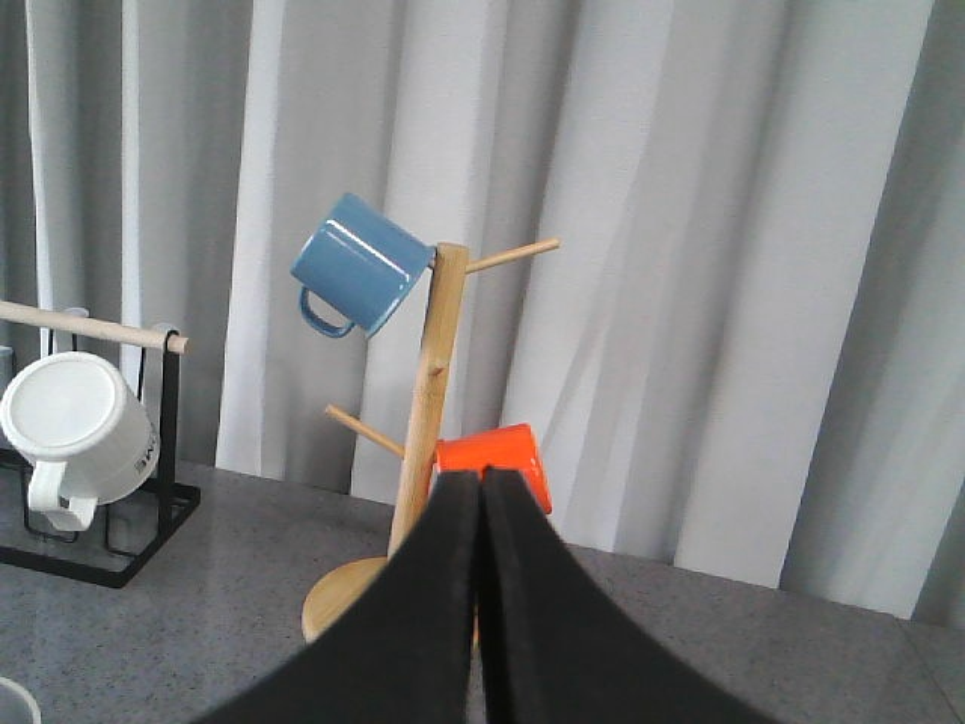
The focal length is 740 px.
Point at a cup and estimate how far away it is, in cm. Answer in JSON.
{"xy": [359, 263], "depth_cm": 44.6}
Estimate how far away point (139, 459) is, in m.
0.54
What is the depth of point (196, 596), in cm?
55.2
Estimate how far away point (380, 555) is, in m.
0.63
